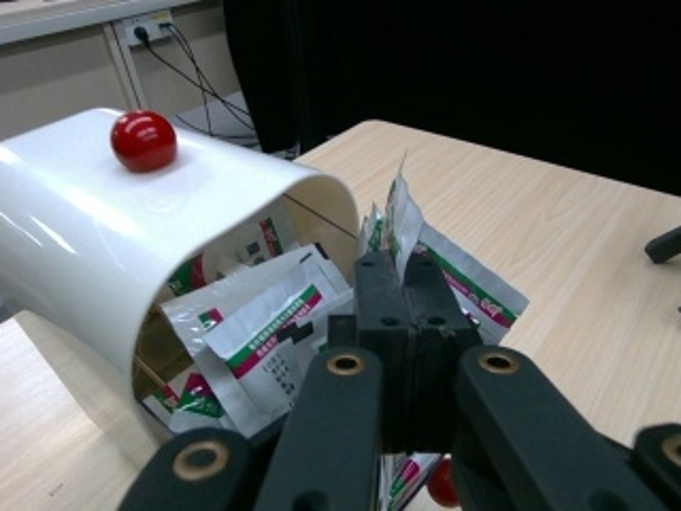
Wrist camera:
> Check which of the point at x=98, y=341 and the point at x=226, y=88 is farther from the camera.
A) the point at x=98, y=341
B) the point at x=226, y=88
B) the point at x=226, y=88
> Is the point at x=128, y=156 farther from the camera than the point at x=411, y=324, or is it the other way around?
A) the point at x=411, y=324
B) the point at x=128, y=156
B) the point at x=128, y=156
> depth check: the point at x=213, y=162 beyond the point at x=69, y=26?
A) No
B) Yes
A) No
